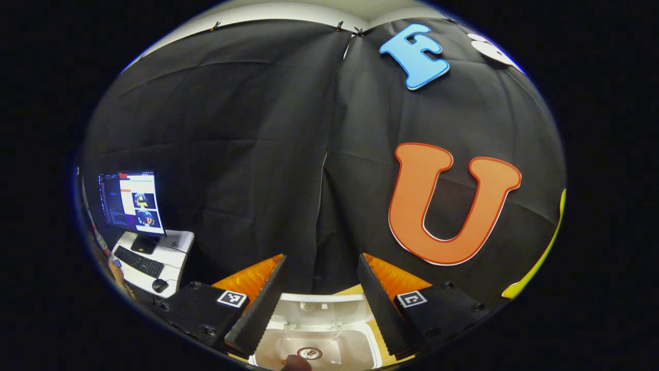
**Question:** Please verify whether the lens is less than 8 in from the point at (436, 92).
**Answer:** Nope

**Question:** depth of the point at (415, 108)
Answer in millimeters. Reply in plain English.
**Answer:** The point at (415, 108) has a depth from the camera of 352 mm.

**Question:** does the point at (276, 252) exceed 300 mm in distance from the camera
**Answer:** Yep

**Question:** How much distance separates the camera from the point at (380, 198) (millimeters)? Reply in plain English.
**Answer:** The distance between the lens and the point at (380, 198) is 432 mm.

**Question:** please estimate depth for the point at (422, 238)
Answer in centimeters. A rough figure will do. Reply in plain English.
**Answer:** Looking through the camera, the point at (422, 238) is about 33 cm away.

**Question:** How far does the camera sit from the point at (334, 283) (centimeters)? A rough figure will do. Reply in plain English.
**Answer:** The distance from the camera to the point at (334, 283) is 65 cm.

